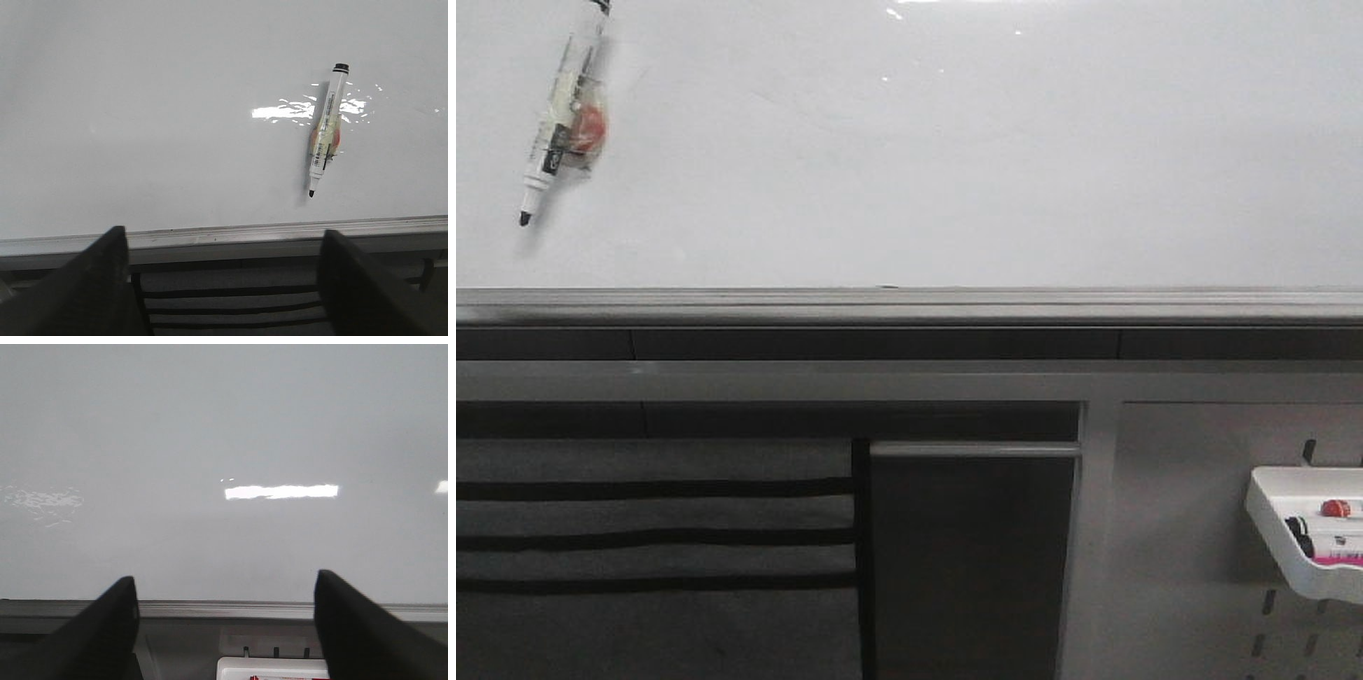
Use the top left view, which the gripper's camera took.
Operator: From the fingertips, how far forward (along the gripper axis) is the marker pen at <325, 133>?
Robot: Approximately 0.235 m.
Operator: The whiteboard at <139, 105>: still ahead of the fingertips after they advance 0.1 m in the direction they face?
Robot: yes
Operator: I'm aiming for the marker pen at <325, 133>: left or right from here?
Robot: Pretty sure it's right.
Operator: Before grasping the whiteboard at <139, 105>, does the gripper need to go left?
Robot: yes
